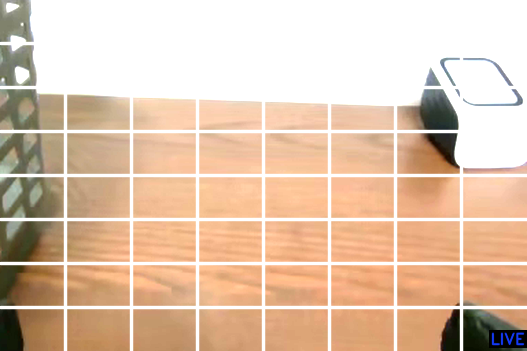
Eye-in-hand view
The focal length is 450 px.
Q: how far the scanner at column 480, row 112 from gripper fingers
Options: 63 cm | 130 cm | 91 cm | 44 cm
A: 44 cm
